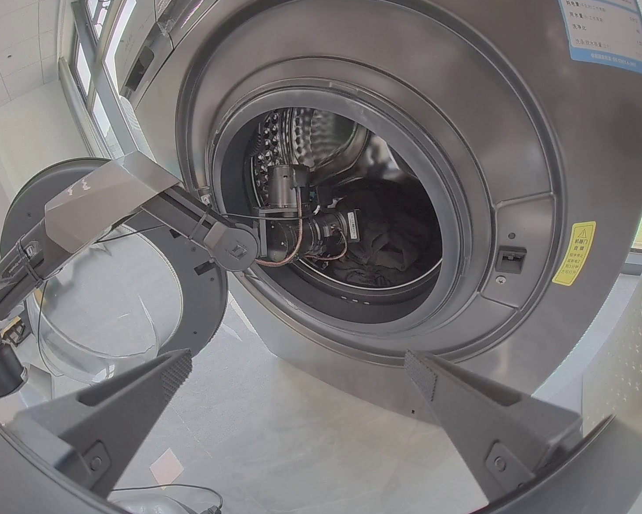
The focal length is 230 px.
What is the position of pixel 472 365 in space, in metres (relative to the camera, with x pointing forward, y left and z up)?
(0.236, -0.182, -0.130)

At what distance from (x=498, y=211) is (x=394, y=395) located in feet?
1.298

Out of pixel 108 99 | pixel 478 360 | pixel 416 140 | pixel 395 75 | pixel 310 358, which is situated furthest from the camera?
pixel 108 99

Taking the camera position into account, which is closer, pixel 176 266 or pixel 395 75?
pixel 395 75

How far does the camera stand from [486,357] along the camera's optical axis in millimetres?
217

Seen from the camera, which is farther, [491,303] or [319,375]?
[319,375]

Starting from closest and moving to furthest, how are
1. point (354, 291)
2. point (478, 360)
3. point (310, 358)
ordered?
point (478, 360) < point (354, 291) < point (310, 358)

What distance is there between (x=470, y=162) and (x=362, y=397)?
0.542 meters

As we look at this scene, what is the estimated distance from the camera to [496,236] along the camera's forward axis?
0.148 m

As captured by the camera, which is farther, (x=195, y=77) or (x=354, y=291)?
(x=354, y=291)

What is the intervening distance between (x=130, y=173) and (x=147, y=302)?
23.3cm

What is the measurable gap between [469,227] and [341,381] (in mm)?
469

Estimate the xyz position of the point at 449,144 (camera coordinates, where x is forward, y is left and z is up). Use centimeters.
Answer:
(12.8, -8.5, 7.0)

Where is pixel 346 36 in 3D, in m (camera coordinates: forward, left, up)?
(0.106, -0.021, 0.138)

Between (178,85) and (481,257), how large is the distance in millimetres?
347

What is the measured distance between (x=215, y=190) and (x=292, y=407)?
1.783ft

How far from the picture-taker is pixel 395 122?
5.24 inches

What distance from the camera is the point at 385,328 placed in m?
0.288

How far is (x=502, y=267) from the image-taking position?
0.516 ft

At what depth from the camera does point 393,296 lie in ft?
1.062

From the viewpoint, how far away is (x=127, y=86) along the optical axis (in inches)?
8.50

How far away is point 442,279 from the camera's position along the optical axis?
0.639ft

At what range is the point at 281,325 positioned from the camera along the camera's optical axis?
46.4 centimetres
